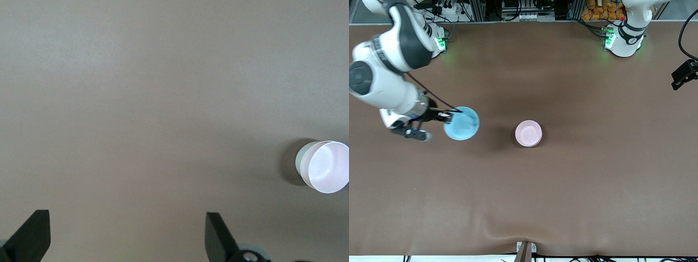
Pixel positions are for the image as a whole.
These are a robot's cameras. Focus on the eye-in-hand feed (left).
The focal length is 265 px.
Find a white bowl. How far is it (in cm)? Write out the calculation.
Position in the image: (307, 162)
Endpoints: (325, 140), (325, 193)
Span in the image = 193 - 140 = 53 px
Real span ~ 12.2 cm
Depth = focal length * real span / span in the image = 265 * 12.2 / 53 = 61.0 cm
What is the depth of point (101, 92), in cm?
64.0
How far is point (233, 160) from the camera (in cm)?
65.1
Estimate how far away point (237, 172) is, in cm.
65.5
